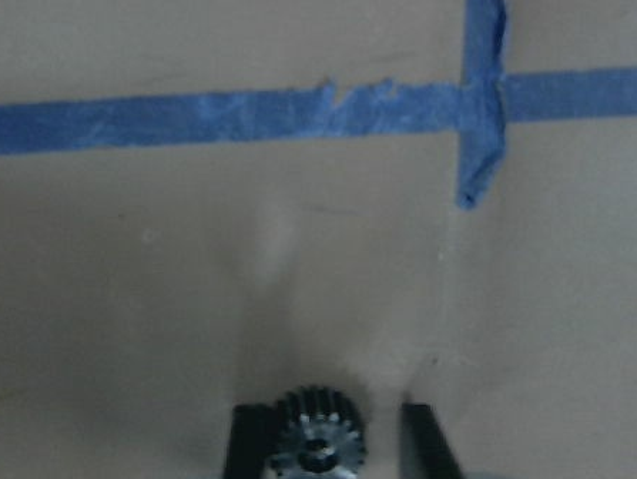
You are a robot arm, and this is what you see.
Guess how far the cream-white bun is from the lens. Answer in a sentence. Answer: This photo doesn't show any cream-white bun.
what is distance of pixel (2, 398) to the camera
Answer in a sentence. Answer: I'd say 0.15 metres.
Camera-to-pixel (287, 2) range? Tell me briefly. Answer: 0.12 metres or so.
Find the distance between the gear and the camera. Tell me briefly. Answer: Around 0.15 metres.
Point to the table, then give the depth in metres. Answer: (107, 291), 0.14 metres
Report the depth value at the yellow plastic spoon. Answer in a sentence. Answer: I can't find the yellow plastic spoon in this picture.
